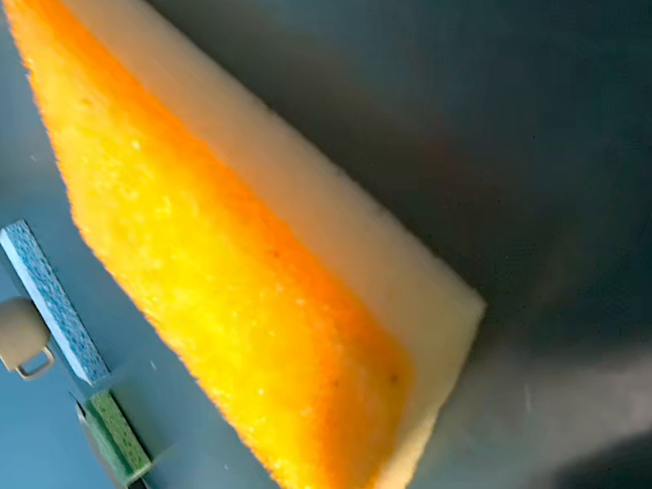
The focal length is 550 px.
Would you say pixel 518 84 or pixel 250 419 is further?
pixel 250 419

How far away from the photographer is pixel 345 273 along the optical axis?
0.262ft

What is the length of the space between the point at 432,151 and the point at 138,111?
0.178 ft

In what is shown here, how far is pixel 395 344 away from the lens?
0.07 m

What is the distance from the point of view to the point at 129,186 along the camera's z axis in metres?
0.12

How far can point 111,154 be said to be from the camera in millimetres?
116

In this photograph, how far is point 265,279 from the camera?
0.09 m

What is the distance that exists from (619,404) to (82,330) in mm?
409

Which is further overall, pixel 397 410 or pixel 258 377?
pixel 258 377

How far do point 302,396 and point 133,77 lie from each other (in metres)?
0.06

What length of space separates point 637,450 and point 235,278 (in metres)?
0.06

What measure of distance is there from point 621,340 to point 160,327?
0.11 m

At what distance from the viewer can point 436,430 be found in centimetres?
10.3

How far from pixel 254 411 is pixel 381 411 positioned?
0.144 ft

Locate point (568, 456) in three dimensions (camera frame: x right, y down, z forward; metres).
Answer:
(0.037, 0.030, 0.078)

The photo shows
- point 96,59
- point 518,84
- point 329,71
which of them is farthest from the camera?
point 96,59

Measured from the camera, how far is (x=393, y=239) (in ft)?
0.28

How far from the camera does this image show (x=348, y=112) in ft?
0.29

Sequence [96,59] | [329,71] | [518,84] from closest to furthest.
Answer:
1. [518,84]
2. [329,71]
3. [96,59]

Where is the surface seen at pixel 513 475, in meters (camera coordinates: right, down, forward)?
(0.032, 0.037, 0.091)

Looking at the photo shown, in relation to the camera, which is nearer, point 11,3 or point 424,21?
point 424,21

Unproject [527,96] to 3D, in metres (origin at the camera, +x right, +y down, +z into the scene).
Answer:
(0.023, -0.015, 0.062)

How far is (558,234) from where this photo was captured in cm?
6.6
